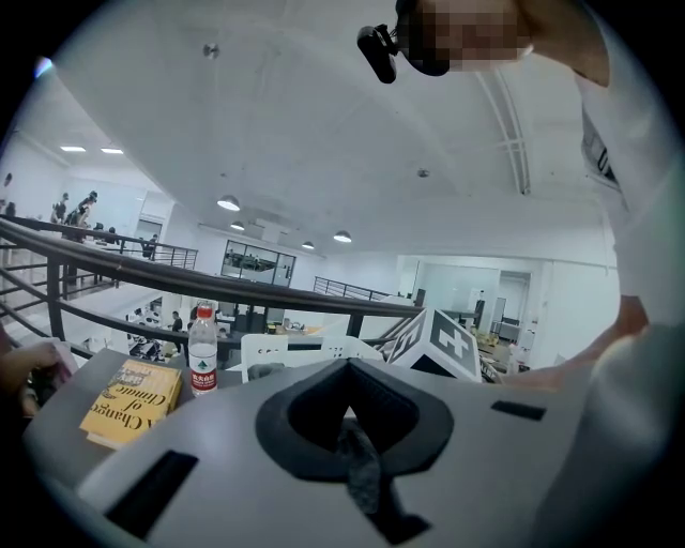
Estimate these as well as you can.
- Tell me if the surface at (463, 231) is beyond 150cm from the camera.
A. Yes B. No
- A.
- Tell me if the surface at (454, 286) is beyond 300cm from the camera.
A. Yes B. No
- A.
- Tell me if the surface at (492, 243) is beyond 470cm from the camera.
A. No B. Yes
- A.
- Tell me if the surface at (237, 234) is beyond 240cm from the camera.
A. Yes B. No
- A.
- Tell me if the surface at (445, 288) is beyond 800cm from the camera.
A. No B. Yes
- A.
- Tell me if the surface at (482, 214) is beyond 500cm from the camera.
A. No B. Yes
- A.
